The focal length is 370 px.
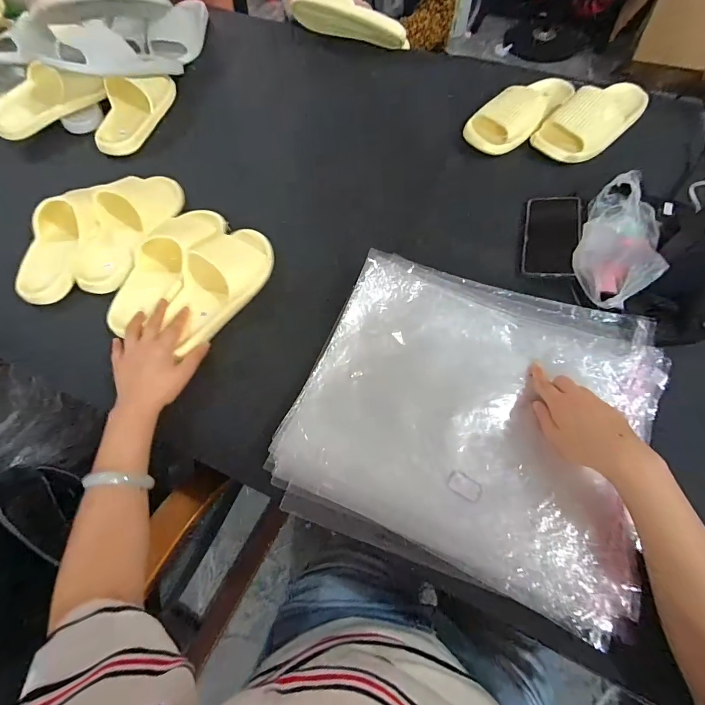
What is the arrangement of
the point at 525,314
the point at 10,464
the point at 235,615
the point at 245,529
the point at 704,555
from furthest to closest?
1. the point at 245,529
2. the point at 235,615
3. the point at 10,464
4. the point at 525,314
5. the point at 704,555

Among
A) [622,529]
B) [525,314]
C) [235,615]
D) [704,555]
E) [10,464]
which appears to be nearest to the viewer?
[704,555]

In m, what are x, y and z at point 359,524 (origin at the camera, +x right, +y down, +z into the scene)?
(0.008, 0.194, 0.417)

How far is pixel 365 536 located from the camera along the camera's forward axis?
1.358 ft

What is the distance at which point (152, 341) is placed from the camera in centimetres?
50.2

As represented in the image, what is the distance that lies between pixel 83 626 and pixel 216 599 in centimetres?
97.3

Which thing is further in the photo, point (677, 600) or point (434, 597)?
point (434, 597)

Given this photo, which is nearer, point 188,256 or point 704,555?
point 704,555

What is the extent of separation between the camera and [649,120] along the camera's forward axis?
2.287 ft

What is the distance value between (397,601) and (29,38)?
1.204 metres

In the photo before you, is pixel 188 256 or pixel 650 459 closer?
pixel 650 459

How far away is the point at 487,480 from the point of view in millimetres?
420

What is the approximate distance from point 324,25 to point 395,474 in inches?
37.65

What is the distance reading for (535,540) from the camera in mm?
384

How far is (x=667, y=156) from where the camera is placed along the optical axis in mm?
673

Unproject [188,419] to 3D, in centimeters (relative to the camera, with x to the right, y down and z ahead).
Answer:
(-33.8, 13.9, 76.2)

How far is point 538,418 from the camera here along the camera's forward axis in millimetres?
451

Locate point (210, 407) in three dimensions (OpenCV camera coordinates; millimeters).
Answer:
(-292, 114, 765)

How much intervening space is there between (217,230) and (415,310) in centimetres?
34.9

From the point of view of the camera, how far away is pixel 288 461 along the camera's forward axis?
43.2 cm

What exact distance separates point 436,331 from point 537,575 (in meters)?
0.293

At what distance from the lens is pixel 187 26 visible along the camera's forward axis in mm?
874

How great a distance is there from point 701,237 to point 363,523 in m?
0.539
